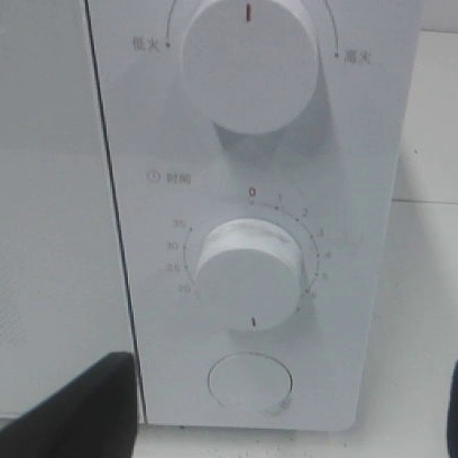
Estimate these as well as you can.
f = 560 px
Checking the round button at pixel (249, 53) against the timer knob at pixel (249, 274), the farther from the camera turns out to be the timer knob.
